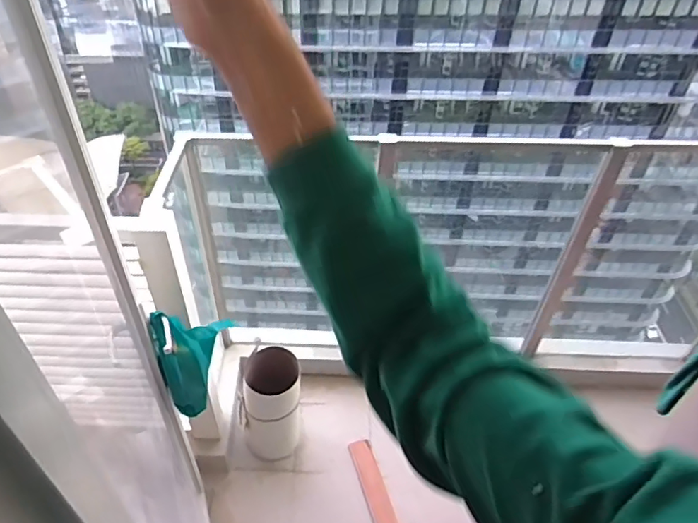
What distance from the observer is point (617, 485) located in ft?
0.776

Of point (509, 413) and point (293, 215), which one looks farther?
point (293, 215)

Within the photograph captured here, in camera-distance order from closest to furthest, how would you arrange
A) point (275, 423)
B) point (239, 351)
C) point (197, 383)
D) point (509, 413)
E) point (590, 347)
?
1. point (509, 413)
2. point (197, 383)
3. point (275, 423)
4. point (239, 351)
5. point (590, 347)

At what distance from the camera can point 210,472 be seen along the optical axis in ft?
6.632

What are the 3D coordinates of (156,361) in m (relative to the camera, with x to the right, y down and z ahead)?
(-0.486, 0.251, 1.291)

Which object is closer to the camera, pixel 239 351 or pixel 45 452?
pixel 45 452

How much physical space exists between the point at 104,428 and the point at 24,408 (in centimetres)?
147.5

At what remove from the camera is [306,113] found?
33.3cm

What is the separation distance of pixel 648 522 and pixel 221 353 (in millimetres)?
2098

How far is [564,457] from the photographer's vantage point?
257mm

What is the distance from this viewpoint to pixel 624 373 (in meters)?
2.438

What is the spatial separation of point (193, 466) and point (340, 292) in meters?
1.586

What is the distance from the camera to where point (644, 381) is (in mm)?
2422

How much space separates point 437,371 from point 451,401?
21mm

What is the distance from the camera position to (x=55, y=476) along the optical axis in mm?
385

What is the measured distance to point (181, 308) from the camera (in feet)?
4.762

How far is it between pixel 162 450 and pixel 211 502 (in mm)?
355

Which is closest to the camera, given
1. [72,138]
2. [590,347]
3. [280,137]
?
[280,137]

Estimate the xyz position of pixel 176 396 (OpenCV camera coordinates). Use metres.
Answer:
(-0.450, 0.351, 1.341)

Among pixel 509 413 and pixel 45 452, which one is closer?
pixel 509 413

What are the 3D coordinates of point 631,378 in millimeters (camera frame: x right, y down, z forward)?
(1220, 509, 2418)

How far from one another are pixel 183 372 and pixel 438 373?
44.36 inches

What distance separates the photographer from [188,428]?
6.210 ft
